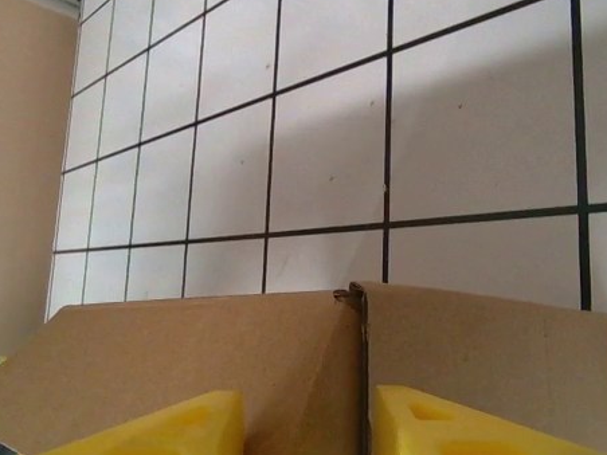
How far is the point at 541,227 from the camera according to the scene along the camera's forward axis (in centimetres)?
22.9

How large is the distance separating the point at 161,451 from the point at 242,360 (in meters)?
0.037

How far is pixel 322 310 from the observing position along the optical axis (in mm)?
104

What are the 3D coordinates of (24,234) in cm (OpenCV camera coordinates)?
(-37.8, 0.9, 71.2)

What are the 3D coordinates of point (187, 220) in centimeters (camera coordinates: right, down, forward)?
(-9.6, -0.6, 43.5)

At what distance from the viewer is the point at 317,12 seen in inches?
13.85

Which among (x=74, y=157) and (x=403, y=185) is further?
(x=74, y=157)

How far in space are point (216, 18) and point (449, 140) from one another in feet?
0.865

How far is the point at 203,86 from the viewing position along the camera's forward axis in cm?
44.3

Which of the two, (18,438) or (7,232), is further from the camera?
(7,232)

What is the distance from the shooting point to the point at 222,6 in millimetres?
438

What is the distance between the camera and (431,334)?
11.3 cm

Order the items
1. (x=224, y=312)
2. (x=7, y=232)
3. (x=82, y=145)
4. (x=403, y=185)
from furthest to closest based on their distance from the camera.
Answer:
(x=7, y=232) > (x=82, y=145) > (x=403, y=185) > (x=224, y=312)

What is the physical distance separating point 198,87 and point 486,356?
14.95 inches

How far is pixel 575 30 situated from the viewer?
229mm

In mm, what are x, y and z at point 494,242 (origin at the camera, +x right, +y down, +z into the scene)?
(88, 7, 243)

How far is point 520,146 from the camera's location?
24.0 centimetres

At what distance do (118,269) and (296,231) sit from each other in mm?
248

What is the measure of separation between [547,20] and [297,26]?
0.580 ft

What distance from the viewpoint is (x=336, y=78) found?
1.087ft

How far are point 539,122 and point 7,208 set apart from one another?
684 mm

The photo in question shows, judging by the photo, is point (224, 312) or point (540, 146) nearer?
point (224, 312)

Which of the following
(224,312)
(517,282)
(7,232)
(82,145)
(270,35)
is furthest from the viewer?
(7,232)
